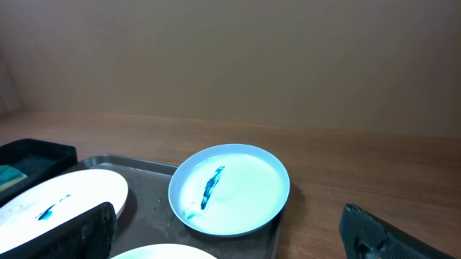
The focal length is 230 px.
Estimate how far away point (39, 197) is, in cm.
37.6
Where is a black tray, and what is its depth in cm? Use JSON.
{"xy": [39, 157], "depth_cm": 51.0}
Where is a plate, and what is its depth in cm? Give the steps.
Location: (229, 187)
Endpoints: (168, 190), (289, 190)
Size in the image = 289 - 168 = 121 px
Physical size ≈ 18.0 cm
Distance from the camera = focal length * physical size / size in the image = 230 * 18.0 / 121 = 34.2 cm
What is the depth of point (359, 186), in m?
0.390
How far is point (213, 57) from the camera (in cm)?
59.3
